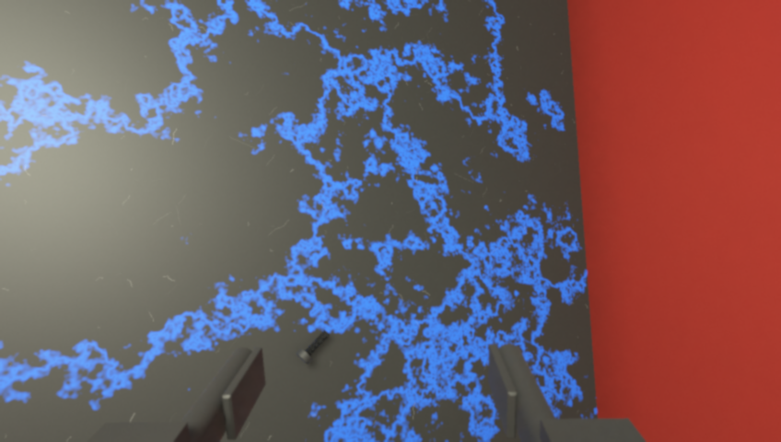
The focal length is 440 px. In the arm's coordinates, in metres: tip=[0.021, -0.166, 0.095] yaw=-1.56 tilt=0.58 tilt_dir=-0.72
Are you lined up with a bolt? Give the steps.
Bolt: at (311, 348)
Where the gripper would land: (292, 339)
Gap right in the image ≈ 0.011 m
Gap up in the image ≈ -0.005 m
Image right, in the arm's axes = (cos(yaw), sin(yaw)) = (cos(-1.56), sin(-1.56)) = (0.011, -1.000)
Image up, in the arm's axes = (-sin(yaw), cos(yaw)) = (1.000, 0.011)
Move = gap right × image right + gap up × image up = 0.011 × (0.011, -1.000) + (-0.005) × (1.000, 0.011) = (-0.005, -0.011) m
Target = tip + move = (0.021, -0.166) + (-0.005, -0.011) = (0.016, -0.177) m
Length of the move = √((-0.005)² + (-0.011)²) = 0.012 m
Lined up (within 0.02 m)? 0.012 < 0.02, so yes
